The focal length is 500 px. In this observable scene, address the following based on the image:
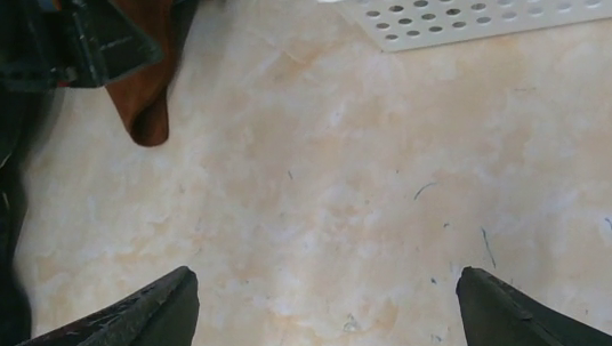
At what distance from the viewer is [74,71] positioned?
0.346m

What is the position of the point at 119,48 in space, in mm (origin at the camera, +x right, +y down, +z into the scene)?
(-133, -88, 371)

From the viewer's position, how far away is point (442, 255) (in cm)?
29.6

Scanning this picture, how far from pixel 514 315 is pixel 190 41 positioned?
1.370 feet

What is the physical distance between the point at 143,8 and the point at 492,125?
30.6cm

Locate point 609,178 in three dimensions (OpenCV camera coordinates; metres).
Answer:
(0.168, 0.003, 0.260)

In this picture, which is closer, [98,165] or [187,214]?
[187,214]

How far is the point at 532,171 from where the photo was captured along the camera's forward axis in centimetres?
28.2

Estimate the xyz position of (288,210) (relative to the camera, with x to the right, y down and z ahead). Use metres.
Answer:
(-0.012, 0.028, 0.362)

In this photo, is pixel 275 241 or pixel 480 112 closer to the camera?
pixel 480 112

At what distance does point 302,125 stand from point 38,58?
177 millimetres

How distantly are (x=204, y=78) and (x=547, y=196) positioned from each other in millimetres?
296

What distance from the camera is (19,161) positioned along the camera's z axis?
0.551 metres

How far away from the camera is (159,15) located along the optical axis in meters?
0.432

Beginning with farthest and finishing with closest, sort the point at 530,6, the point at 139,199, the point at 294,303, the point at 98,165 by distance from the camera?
the point at 98,165, the point at 139,199, the point at 294,303, the point at 530,6

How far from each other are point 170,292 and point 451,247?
0.211 m

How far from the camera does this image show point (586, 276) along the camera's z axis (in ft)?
0.830

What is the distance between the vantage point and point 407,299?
0.301 meters

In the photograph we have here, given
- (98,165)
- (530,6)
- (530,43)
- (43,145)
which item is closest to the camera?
(530,6)

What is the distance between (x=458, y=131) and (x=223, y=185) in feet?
0.618

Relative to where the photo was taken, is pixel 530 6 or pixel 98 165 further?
pixel 98 165

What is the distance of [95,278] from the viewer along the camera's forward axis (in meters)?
0.448

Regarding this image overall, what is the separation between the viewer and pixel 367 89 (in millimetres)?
355
